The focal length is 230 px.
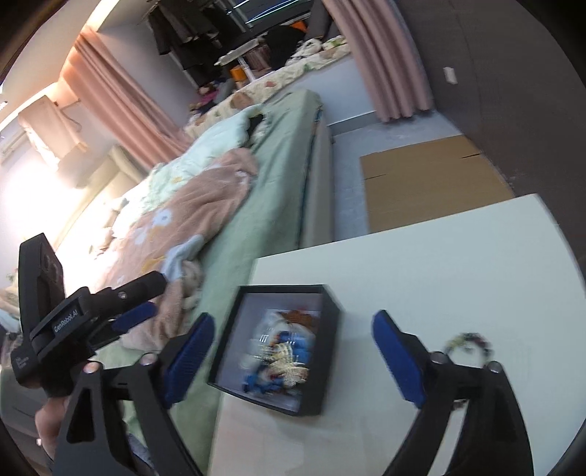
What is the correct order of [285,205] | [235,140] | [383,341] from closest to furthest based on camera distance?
[383,341] < [285,205] < [235,140]

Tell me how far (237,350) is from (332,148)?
1.499 meters

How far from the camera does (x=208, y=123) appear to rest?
1.598 m

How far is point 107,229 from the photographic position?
3.588 ft

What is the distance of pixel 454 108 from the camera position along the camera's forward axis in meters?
0.855

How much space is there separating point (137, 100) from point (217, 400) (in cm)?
226.2

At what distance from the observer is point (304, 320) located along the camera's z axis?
0.759ft

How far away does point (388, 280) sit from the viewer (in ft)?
0.762

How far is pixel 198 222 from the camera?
0.477 meters

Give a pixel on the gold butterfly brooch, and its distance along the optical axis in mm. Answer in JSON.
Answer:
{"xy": [288, 368], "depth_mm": 182}

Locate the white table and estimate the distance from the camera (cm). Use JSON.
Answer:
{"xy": [440, 256], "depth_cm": 21.3}

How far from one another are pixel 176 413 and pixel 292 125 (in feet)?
3.032

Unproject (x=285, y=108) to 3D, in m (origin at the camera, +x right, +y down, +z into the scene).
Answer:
(-0.040, -0.745, 1.009)

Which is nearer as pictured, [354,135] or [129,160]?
[354,135]

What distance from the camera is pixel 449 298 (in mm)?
183

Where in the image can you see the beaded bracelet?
(471,342)

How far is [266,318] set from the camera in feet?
0.880

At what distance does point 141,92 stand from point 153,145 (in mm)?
573

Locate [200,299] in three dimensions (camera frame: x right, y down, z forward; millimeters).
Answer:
(-168, 88, 376)

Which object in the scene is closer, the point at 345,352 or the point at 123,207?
the point at 345,352
